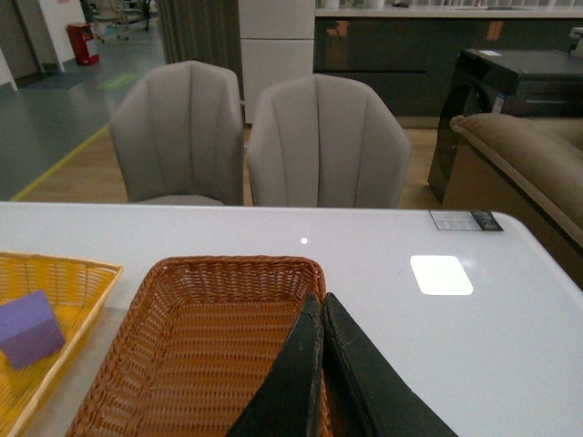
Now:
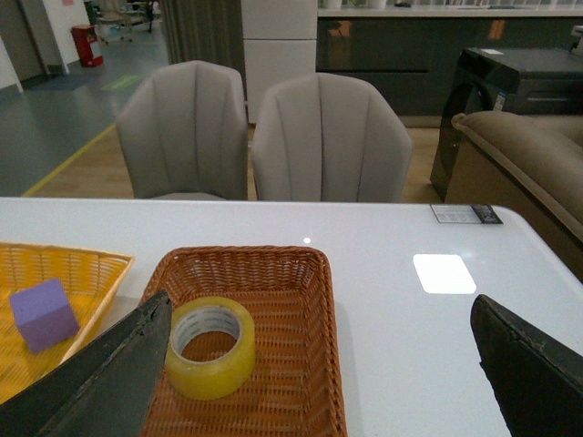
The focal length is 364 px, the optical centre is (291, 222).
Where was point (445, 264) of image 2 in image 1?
[444, 273]
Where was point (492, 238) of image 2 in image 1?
[492, 245]
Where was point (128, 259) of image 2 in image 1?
[117, 269]
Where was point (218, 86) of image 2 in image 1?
[213, 88]
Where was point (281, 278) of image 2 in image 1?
[274, 289]
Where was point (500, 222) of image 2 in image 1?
[501, 229]
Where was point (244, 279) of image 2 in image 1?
[236, 290]
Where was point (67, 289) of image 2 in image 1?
[54, 300]
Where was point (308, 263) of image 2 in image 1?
[302, 274]
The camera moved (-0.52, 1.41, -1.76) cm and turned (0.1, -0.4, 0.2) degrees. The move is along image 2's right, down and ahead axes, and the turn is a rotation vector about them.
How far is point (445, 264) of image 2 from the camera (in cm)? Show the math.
Same point in image 1: (444, 273)
Lens distortion: small
Corrected for the turn = (444, 273) rotated by (-0.1, 0.4, -0.2) degrees = (447, 273)
Shift in y = 273 − 264 = 9 px, too small to triangulate
Depth by eye ≈ 65.7 cm
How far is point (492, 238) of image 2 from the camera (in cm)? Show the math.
Same point in image 1: (492, 245)
Lens distortion: small
Corrected for the turn = (492, 245) rotated by (-0.1, 0.4, -0.2) degrees = (495, 245)
Shift in y = 245 − 238 = 7 px, too small to triangulate
Depth by eye ≈ 72.5 cm
